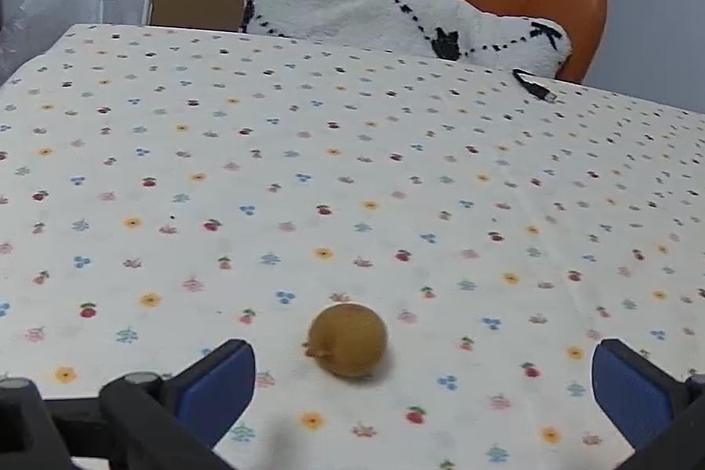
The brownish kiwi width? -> Around 1.1 inches.
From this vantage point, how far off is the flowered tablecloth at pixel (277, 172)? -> Around 11.6 inches.
